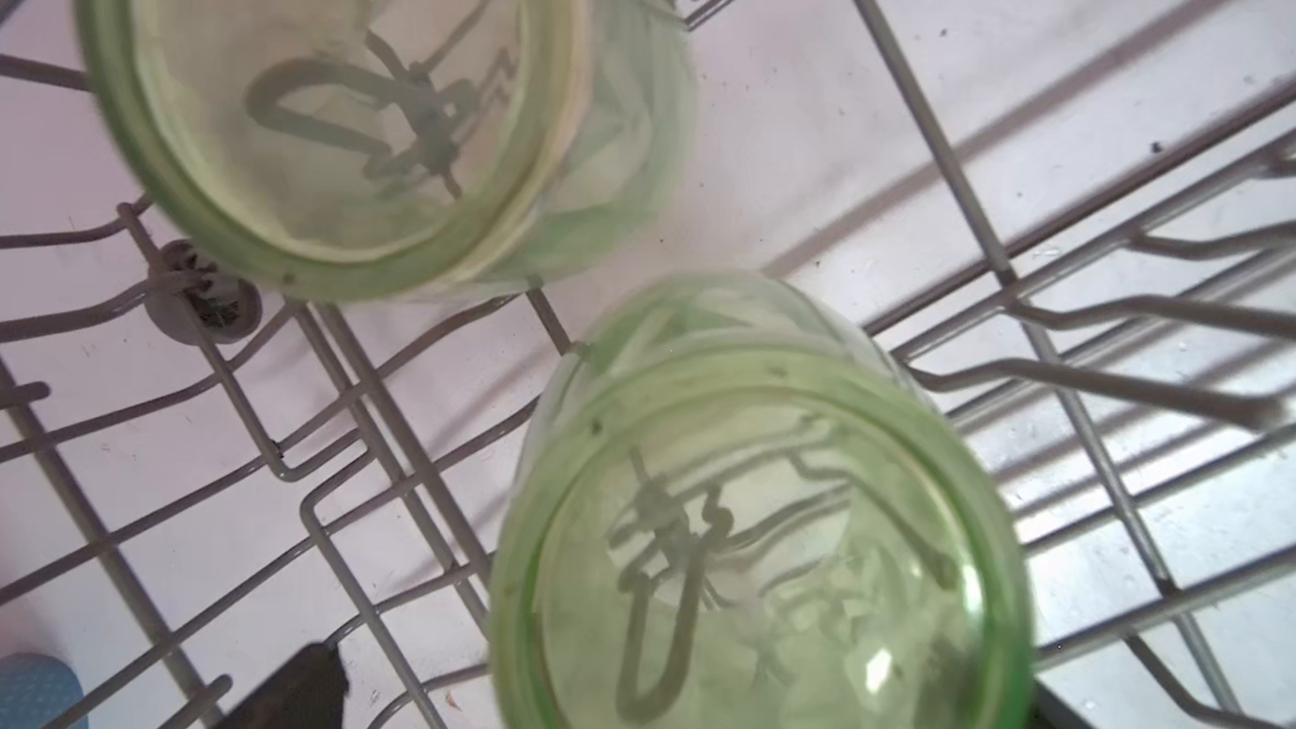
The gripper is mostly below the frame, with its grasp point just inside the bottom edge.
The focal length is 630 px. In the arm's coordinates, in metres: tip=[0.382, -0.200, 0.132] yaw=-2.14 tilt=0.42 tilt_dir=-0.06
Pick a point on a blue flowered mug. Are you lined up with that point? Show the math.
Blue flowered mug: at (14, 692)
Going straight down, the gripper lands at: (643, 688)
Error right in the picture ≈ -0.297 m
Error up in the picture ≈ -0.113 m
Picture right, in the arm's axes = (cos(yaw), sin(yaw)) = (cos(-2.14), sin(-2.14)) = (-0.539, -0.842)
Picture up, in the arm's axes = (-sin(yaw), cos(yaw)) = (0.842, -0.539)
Move = error right × picture right + error up × picture up = -0.297 × (-0.539, -0.842) + (-0.113) × (0.842, -0.539) = (0.065, 0.311) m
New position = tip + move = (0.382, -0.200) + (0.065, 0.311) = (0.447, 0.111) m
Distance to move = √(0.065² + 0.311²) = 0.318 m
Lined up (within 0.02 m)? 0.318 ≥ 0.02, so no
